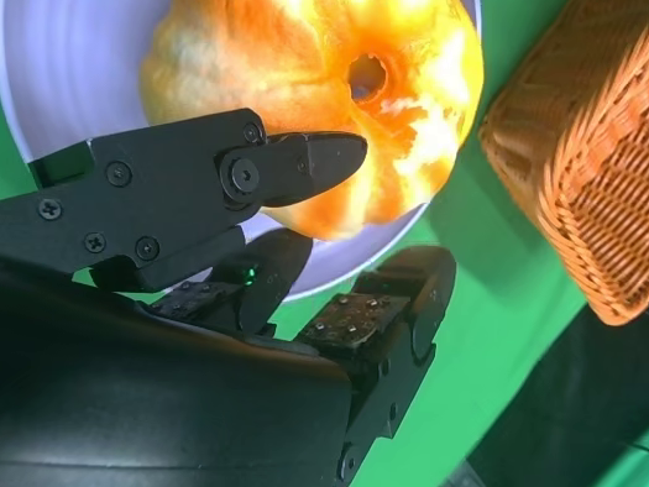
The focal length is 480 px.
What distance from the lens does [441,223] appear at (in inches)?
12.12

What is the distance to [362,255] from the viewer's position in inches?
10.59

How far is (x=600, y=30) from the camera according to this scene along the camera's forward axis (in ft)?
0.772

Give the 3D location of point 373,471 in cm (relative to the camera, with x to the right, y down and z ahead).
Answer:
(4.2, 19.2, 39.3)

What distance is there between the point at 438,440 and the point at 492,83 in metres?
0.312

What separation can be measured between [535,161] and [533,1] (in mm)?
107

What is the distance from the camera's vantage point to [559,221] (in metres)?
0.223

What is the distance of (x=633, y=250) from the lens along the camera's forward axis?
0.322 meters

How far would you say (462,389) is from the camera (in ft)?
1.339

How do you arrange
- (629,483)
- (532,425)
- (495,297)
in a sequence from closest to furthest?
(495,297) → (629,483) → (532,425)

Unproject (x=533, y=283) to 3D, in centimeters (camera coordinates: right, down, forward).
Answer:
(17.6, 3.4, 39.0)

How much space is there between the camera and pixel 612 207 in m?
0.339

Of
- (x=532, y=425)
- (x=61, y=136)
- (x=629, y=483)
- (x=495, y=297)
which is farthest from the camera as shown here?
(x=532, y=425)

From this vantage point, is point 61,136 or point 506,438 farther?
point 506,438

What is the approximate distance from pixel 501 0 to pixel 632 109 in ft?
0.498

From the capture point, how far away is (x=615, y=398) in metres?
0.646

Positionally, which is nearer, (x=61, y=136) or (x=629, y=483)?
(x=61, y=136)

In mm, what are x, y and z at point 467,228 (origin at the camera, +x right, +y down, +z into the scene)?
(98, -10, 322)

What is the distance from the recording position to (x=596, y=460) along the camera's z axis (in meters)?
0.631

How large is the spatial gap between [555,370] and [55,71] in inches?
28.61

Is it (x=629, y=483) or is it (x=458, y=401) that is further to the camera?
(x=629, y=483)

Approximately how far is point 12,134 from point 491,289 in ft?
1.034

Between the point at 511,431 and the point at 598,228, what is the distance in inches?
18.86
